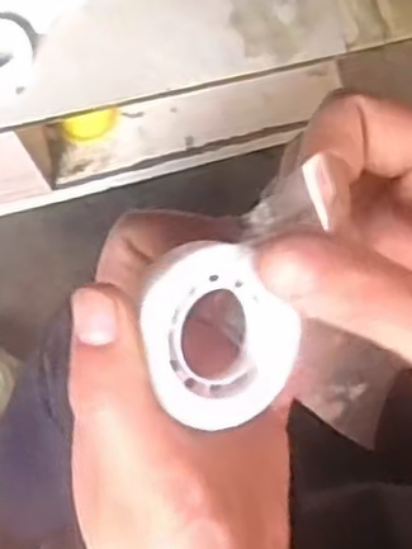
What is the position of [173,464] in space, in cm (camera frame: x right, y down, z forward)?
(-0.8, 4.8, 23.4)

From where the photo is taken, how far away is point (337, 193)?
23.7cm

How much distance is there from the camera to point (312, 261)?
0.738ft

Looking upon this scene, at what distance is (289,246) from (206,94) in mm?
705

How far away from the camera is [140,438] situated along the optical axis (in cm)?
23.0

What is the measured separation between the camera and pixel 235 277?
243 mm

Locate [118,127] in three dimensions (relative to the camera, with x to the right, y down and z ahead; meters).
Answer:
(-0.092, -0.155, 0.919)

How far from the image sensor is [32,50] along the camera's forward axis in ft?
1.897

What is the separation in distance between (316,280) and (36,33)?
1.363 feet

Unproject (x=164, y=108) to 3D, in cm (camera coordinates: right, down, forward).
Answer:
(-4.4, -17.4, 90.9)

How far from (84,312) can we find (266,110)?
2.324 ft

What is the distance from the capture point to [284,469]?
0.290 meters

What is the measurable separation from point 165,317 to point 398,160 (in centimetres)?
7.8

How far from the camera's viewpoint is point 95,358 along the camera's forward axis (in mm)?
226

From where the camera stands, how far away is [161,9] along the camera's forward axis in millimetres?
575

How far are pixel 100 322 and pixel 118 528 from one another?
0.185 feet

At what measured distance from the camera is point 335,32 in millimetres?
564
